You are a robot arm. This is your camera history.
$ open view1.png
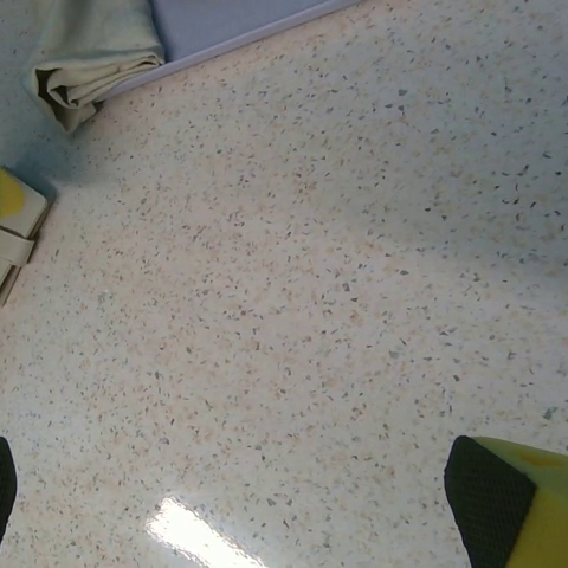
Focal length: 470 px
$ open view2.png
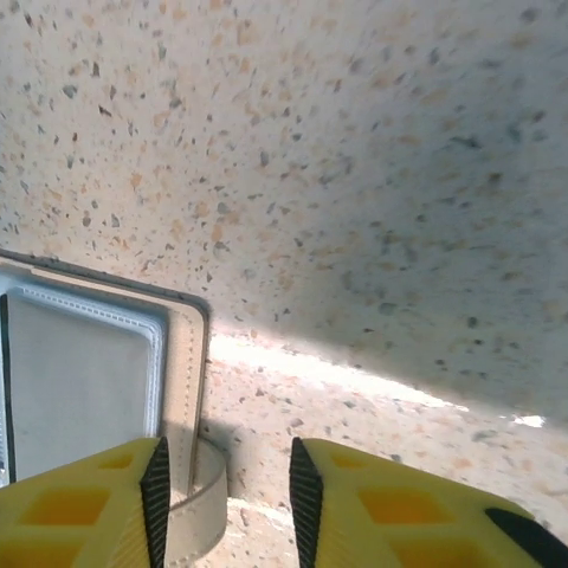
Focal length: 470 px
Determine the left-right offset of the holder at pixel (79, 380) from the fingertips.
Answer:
45 mm left to line up with the holder at pixel (79, 380).
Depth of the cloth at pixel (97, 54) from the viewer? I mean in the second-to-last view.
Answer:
Its depth is about 327 mm.
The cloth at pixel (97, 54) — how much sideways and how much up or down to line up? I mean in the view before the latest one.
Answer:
92 mm left and 77 mm up in the tool frame.
